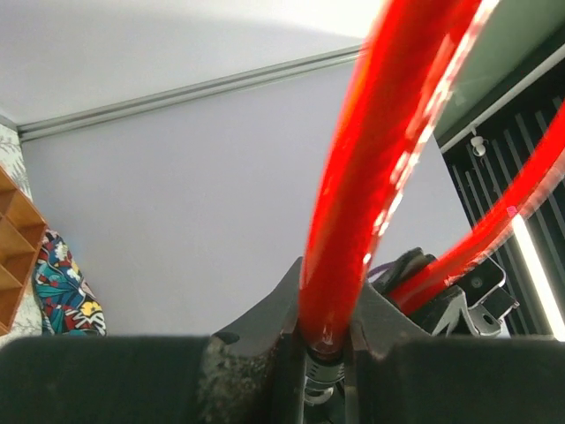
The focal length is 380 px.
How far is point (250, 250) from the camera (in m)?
0.910
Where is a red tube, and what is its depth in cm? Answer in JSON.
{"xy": [419, 44], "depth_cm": 4.9}
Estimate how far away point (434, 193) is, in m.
0.956
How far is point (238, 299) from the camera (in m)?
0.887
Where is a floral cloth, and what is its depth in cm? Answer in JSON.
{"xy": [71, 308], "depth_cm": 75.2}
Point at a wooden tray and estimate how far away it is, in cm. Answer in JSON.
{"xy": [1, 225], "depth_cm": 60.9}
